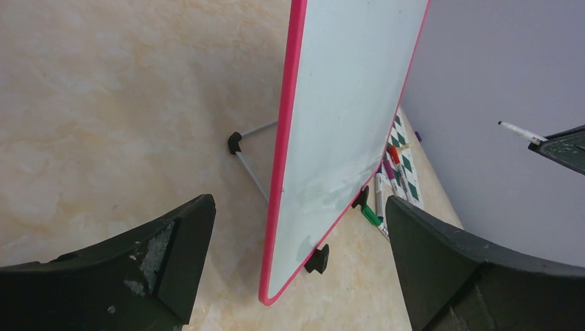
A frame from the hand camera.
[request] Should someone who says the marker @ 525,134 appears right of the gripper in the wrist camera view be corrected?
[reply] No
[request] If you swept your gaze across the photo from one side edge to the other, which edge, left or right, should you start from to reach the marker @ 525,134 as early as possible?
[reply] Right
